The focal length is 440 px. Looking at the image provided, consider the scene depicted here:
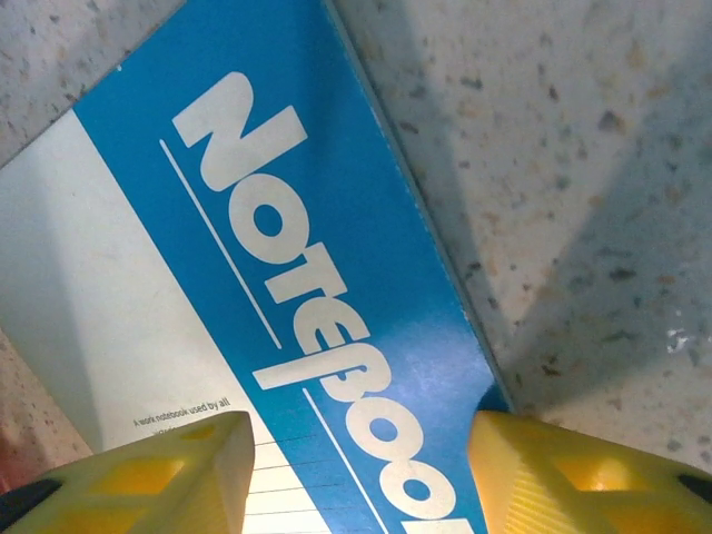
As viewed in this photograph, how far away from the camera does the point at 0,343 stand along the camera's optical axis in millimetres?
145

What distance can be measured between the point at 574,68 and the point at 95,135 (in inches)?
3.80

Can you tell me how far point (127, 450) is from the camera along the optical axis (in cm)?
7.3

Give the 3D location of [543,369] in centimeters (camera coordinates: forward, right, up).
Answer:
(8.2, 3.5, -1.9)

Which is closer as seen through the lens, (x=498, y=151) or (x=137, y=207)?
(x=498, y=151)

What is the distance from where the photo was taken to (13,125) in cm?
10.4

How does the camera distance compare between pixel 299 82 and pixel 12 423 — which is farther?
pixel 12 423

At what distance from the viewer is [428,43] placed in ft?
0.22

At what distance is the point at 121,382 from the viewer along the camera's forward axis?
0.427 ft

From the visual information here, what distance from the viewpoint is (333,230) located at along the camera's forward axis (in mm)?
85

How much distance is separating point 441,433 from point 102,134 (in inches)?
3.93

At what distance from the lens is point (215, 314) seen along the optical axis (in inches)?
4.14

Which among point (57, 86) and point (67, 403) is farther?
point (67, 403)

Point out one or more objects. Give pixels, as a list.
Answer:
- blue band (279, 256)

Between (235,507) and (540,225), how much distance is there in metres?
0.08

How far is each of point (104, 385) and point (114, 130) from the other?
81mm

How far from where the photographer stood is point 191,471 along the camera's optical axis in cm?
6.6

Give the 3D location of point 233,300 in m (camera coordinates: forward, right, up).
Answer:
(0.101, -0.029, -0.007)
